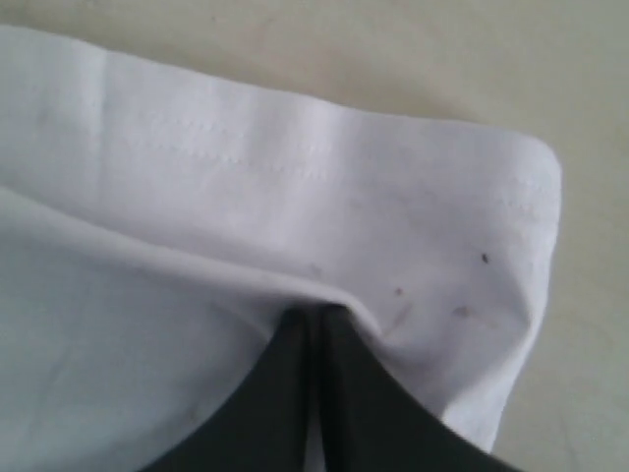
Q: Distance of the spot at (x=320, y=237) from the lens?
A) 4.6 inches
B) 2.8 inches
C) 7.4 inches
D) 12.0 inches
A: A)
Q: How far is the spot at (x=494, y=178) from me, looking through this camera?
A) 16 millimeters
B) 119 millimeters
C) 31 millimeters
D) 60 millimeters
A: B)
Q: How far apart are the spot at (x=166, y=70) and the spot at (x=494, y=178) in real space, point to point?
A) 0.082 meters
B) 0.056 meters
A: A)
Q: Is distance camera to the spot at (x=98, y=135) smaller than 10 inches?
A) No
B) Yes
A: B)
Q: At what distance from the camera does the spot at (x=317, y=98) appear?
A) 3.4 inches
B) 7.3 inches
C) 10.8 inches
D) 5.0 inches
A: D)
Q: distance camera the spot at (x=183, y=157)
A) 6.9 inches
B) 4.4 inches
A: B)
